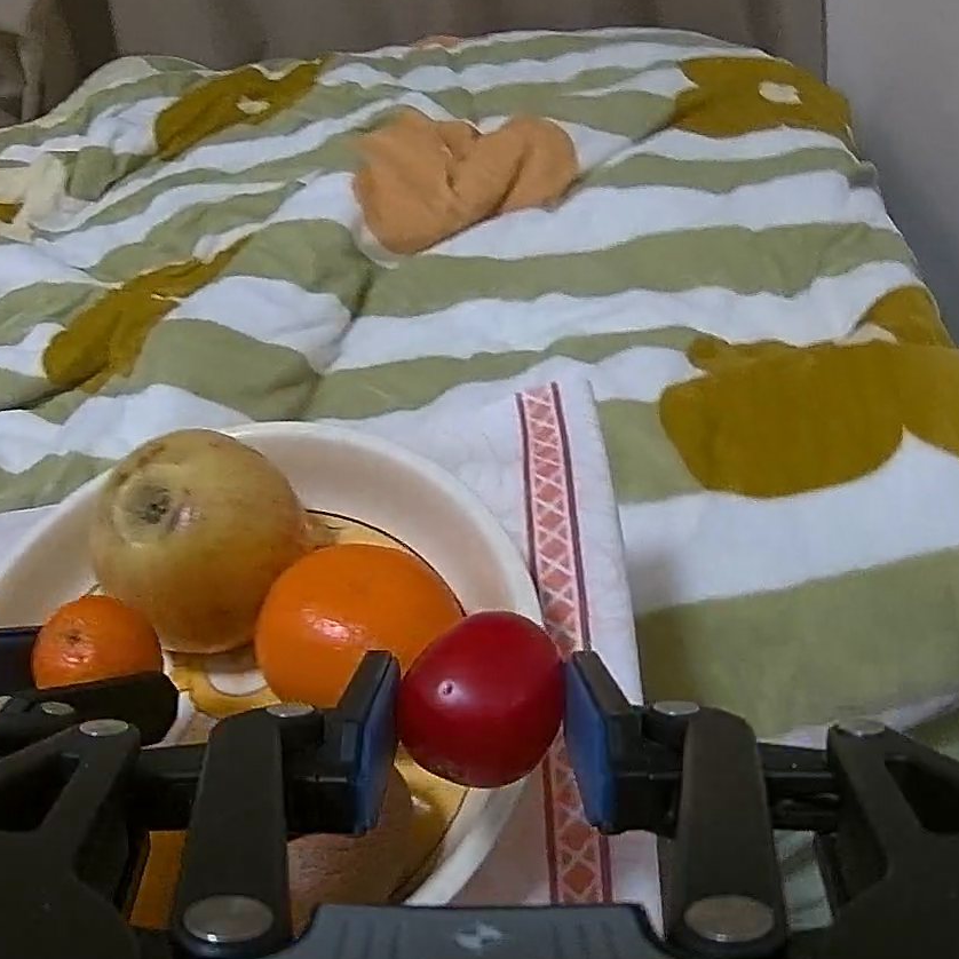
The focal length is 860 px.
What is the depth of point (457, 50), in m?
1.06
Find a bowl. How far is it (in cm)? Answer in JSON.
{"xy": [364, 485], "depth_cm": 28.9}
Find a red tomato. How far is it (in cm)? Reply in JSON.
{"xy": [478, 713], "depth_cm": 13.0}
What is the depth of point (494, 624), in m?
0.14
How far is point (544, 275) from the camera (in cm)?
70.6
